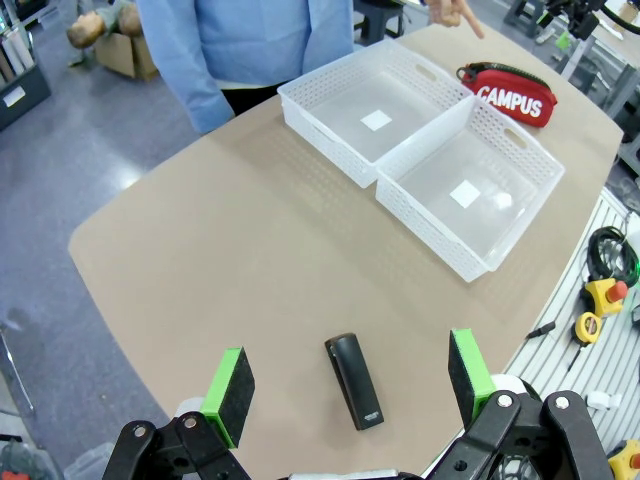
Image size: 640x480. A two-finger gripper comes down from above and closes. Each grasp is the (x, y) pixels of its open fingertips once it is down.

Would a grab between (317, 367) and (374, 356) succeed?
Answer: Yes

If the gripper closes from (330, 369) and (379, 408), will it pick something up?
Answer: No

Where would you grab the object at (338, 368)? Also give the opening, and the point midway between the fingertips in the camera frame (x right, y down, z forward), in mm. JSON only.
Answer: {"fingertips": [[332, 388], [372, 374]], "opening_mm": 52, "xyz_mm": [39, 165, 420]}

